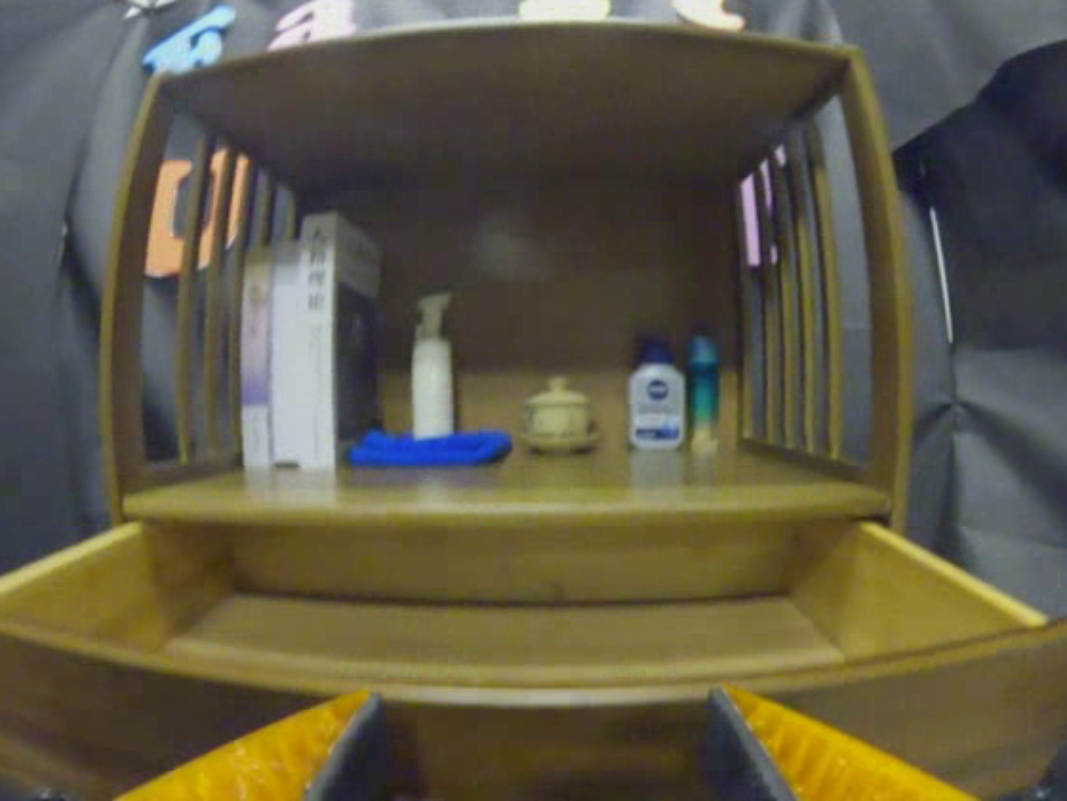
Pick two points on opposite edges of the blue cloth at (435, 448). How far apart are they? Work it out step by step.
Real size: about 14.8 cm
Edge pixels: (355, 448), (509, 448)
Apparent size = 509 - 355 = 154 px
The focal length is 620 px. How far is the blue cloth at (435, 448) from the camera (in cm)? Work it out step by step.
Distance = focal length * real size / apparent size = 620 * 14.8 / 154 = 59.6 cm
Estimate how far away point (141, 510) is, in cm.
35.8
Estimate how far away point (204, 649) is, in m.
0.374
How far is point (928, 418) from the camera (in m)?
0.898
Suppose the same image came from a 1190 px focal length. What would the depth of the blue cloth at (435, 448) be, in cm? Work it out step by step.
Distance = focal length * real size / apparent size = 1190 * 14.8 / 154 = 114.4 cm
